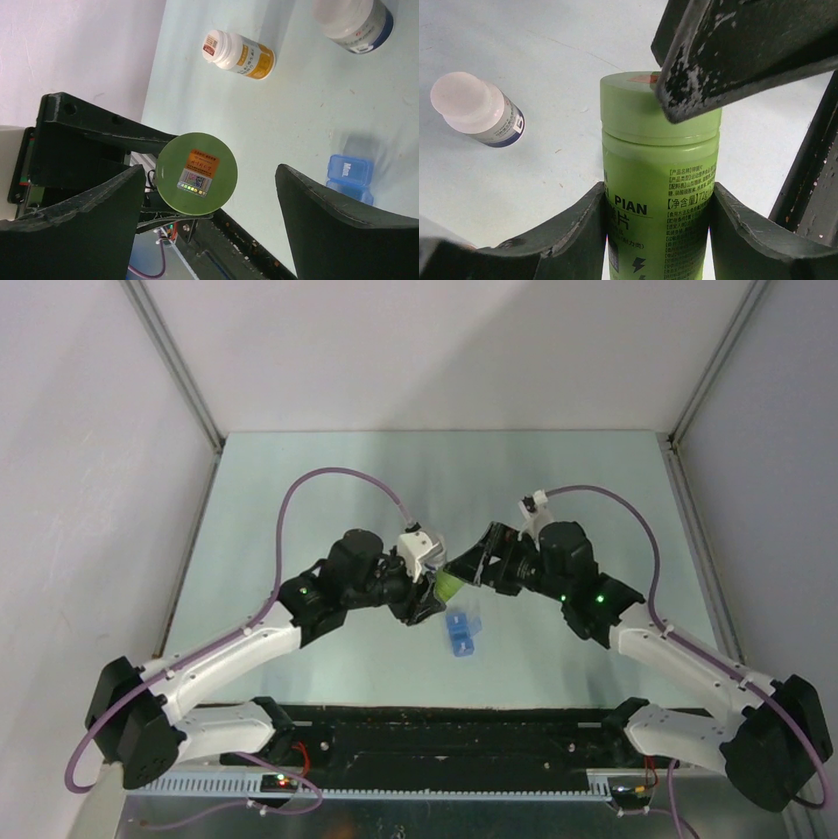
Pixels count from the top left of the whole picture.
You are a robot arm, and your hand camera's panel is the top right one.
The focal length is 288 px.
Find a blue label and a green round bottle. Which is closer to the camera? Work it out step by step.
Blue label: at (518, 126), depth ≈ 29.2 cm
Green round bottle: at (659, 192), depth ≈ 10.9 cm
Compare the depths: 10.9 < 29.2
Answer: green round bottle
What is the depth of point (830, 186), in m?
0.347
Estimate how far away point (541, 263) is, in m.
0.063
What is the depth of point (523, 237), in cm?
8.0
